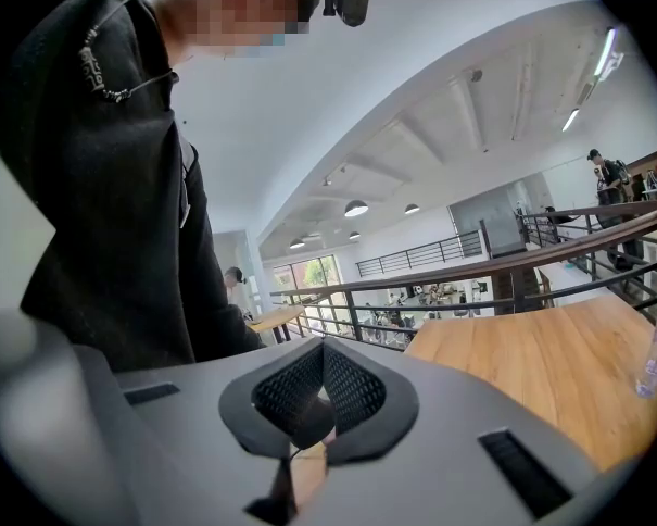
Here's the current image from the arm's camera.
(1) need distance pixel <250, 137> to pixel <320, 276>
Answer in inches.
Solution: It's about 204.3 in.
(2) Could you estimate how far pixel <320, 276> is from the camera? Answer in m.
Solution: The camera is 6.489 m from pixel <320, 276>.
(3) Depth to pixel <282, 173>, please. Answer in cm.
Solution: Maybe 182.1 cm.
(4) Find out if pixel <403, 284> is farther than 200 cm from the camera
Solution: No.
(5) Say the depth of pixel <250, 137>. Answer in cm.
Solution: About 203.2 cm from the camera.
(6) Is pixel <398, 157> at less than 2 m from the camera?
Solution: No.
